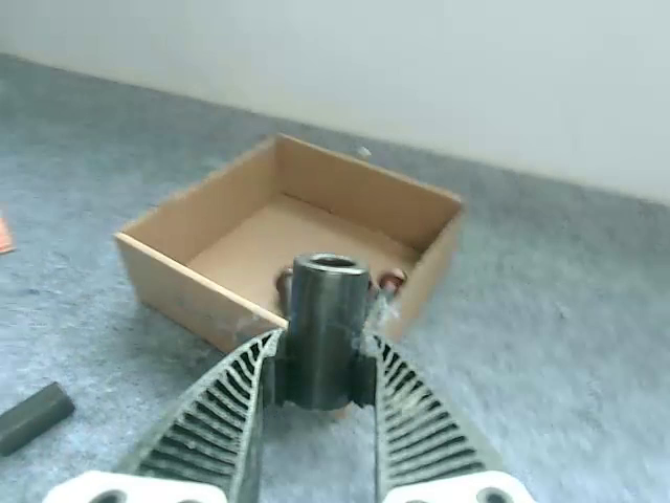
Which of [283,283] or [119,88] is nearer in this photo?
[283,283]

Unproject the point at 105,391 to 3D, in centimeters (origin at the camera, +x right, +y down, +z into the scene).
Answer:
(-12.5, 7.2, 24.5)

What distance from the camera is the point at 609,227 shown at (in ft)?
1.237

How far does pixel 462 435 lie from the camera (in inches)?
3.40

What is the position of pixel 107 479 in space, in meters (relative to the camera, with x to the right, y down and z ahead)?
(-0.036, 0.034, 0.070)

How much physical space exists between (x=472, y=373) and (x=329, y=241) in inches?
5.45

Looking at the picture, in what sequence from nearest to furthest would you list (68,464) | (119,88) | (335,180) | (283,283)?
(68,464), (283,283), (335,180), (119,88)

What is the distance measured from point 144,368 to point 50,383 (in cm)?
4.6

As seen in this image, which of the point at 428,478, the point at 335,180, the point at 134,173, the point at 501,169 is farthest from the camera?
the point at 501,169

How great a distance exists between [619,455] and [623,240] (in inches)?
7.49

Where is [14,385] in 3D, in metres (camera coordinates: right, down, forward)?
(-0.173, 0.069, 0.245)

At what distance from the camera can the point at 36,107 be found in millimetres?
499

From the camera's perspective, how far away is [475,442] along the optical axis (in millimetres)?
85

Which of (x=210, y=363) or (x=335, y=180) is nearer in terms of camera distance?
(x=210, y=363)

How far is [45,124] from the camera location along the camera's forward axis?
1.549 ft

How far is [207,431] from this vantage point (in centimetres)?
8.8

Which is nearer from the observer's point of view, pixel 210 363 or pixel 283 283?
pixel 210 363

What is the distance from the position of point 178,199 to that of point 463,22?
0.886 feet

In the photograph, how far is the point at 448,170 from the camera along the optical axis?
1.434ft

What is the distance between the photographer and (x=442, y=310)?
30.0 centimetres

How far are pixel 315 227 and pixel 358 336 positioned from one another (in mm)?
248

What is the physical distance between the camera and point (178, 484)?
0.237ft
